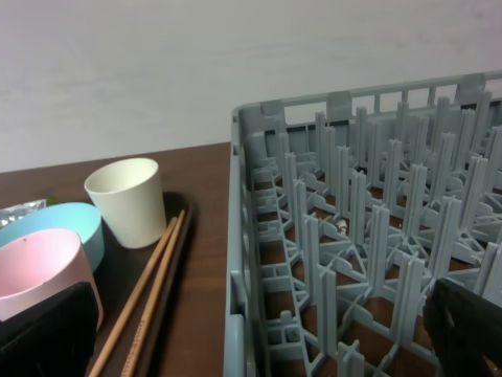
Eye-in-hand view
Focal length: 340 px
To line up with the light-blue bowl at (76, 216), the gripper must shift left.
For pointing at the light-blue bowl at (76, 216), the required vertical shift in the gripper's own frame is down.
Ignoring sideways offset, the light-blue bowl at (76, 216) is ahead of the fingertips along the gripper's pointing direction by 26.5 centimetres.
